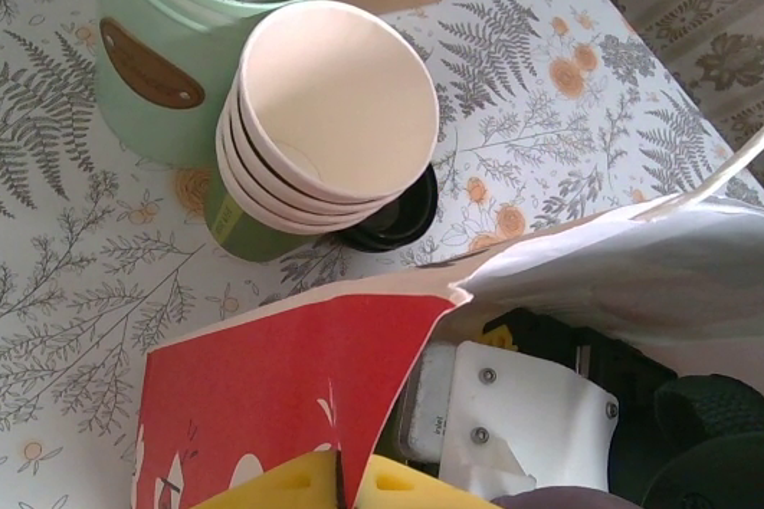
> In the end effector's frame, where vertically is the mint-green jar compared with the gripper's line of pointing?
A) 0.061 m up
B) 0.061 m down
A) 0.061 m up
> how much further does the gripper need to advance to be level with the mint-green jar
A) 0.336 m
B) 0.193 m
B) 0.193 m
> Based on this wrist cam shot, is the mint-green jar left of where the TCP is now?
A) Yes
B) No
A) Yes
